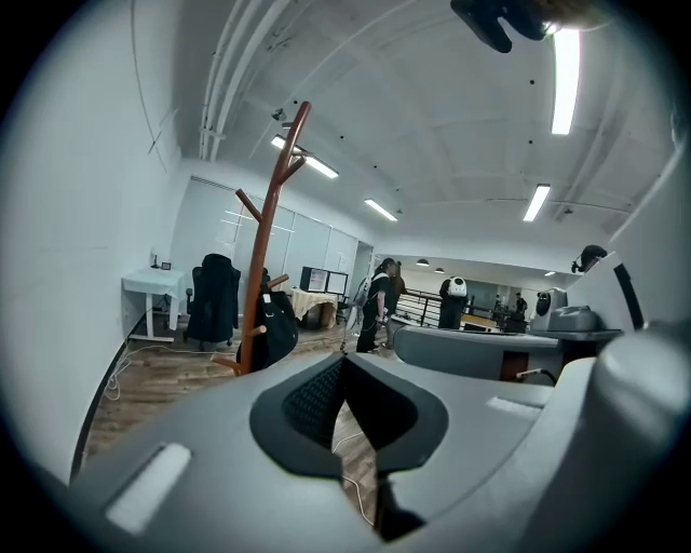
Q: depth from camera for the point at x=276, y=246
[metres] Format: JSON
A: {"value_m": 3.07}
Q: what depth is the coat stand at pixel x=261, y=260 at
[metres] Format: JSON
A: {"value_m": 0.34}
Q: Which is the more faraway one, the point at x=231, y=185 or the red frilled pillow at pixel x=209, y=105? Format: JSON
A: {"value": null}
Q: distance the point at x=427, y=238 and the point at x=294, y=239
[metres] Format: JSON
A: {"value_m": 3.49}
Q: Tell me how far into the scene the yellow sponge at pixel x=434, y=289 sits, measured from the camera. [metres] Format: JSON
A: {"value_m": null}
